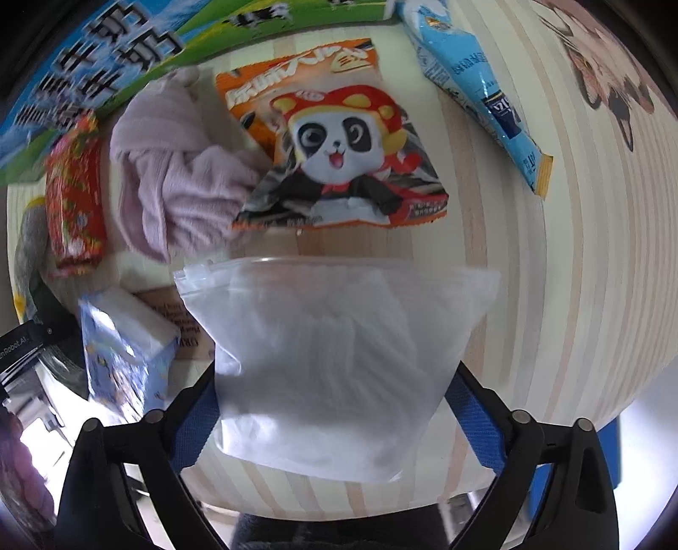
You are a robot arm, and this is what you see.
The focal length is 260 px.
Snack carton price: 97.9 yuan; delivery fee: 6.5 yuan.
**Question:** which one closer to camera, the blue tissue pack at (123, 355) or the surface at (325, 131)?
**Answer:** Closer: the surface at (325, 131)

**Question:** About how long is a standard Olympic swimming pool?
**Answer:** A standard Olympic swimming pool is 50 metres long.

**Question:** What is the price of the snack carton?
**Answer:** The snack carton costs 97.9 yuan.

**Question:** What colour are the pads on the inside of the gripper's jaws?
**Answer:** Dark blue

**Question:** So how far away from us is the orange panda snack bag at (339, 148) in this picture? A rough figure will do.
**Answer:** Roughly 75 mm from the viewpoint.

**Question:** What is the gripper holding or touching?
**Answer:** The gripper has a frosted white plastic bag between its two jaws.

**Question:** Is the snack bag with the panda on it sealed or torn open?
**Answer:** The panda snack bag looks sealed.

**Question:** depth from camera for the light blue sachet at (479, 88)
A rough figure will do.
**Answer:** It's 64 mm away.

